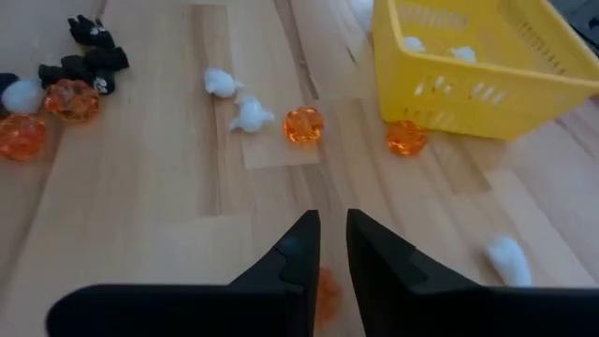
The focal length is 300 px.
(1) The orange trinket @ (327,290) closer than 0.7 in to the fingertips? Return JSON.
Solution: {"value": false}
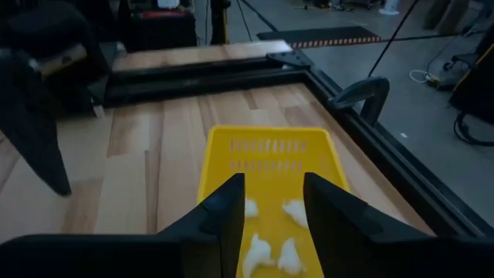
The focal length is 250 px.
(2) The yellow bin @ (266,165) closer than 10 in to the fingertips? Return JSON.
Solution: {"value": true}
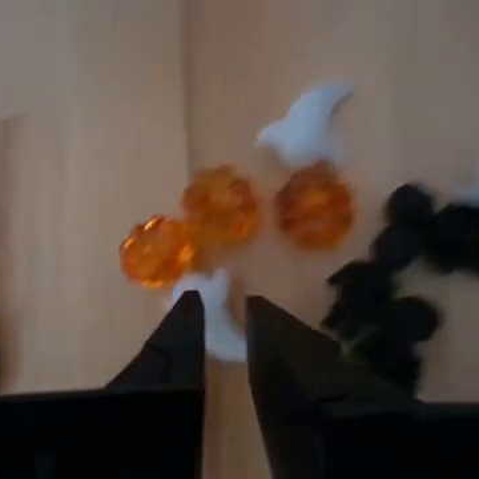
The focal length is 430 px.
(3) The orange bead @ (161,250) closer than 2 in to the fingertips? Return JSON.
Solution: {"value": true}
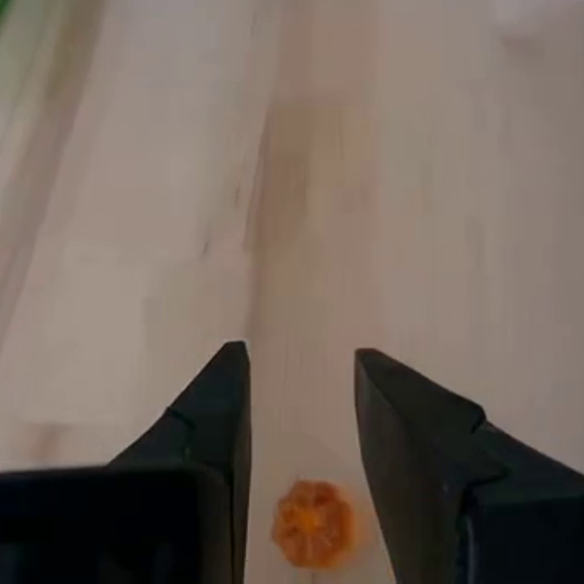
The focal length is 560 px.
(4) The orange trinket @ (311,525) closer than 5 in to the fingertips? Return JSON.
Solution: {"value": true}
